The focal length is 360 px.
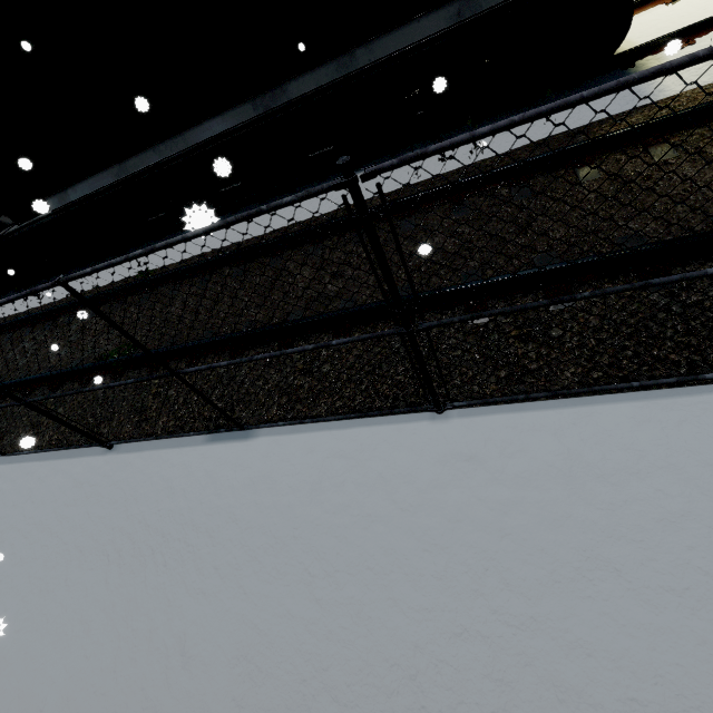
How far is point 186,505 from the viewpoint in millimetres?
3545

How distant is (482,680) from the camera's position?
214 cm

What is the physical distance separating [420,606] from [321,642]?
793 millimetres

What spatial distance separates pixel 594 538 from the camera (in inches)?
86.4

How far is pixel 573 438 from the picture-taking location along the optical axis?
2584 millimetres

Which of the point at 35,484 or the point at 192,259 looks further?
the point at 192,259

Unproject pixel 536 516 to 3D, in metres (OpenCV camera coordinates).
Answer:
(1.20, 1.06, 2.37)

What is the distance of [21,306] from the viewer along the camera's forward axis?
31.4 ft

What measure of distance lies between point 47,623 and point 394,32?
841 centimetres

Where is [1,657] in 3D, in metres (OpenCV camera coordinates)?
(-3.56, 3.02, 3.58)

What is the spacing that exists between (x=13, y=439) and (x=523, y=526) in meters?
7.02

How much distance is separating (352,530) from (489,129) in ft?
8.77

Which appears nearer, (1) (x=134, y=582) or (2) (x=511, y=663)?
(2) (x=511, y=663)

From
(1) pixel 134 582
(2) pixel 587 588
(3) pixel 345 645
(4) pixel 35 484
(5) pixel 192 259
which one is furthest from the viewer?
(5) pixel 192 259

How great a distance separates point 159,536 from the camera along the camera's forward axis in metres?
3.53

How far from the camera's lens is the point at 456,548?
2.43 metres

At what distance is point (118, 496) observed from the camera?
13.7ft

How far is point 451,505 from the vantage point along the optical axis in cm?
260

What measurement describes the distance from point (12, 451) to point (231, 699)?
5054 millimetres

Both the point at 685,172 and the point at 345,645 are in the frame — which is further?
the point at 685,172

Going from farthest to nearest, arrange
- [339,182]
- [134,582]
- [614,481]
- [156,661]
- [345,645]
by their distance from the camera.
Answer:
[134,582], [156,661], [345,645], [614,481], [339,182]

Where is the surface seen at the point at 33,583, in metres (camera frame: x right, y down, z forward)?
(-3.66, 2.58, 4.05)

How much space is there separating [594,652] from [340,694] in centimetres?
162
